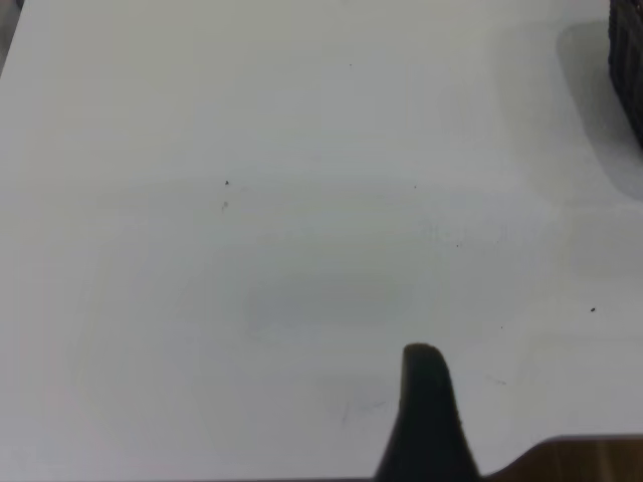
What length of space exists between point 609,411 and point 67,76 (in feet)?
1.692

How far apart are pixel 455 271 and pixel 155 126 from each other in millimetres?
281

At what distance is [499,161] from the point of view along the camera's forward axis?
517mm

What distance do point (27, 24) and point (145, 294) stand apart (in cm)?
30.9

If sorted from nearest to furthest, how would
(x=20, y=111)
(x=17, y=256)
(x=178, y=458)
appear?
(x=178, y=458) < (x=17, y=256) < (x=20, y=111)

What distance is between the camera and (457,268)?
1.548 feet

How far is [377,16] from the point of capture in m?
0.590

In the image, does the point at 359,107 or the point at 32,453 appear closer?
the point at 32,453

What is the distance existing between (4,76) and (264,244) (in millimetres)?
291

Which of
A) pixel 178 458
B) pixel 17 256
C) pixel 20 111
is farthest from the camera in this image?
pixel 20 111

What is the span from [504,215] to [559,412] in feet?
0.512

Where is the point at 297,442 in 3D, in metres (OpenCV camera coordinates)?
(-0.020, 0.130, 0.413)

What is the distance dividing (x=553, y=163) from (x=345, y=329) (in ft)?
0.751

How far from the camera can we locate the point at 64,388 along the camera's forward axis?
42.7cm

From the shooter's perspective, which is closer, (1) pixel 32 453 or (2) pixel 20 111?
(1) pixel 32 453

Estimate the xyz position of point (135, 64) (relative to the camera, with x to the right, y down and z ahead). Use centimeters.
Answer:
(-17.4, -16.6, 56.0)

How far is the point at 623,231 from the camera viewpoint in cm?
48.8

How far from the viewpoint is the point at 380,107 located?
541 mm

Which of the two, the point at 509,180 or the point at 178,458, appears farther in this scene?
the point at 509,180

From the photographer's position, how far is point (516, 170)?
513mm

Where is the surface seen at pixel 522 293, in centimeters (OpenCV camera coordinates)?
(14.6, 3.4, 46.3)

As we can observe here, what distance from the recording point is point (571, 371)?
17.19 inches

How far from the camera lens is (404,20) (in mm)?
588
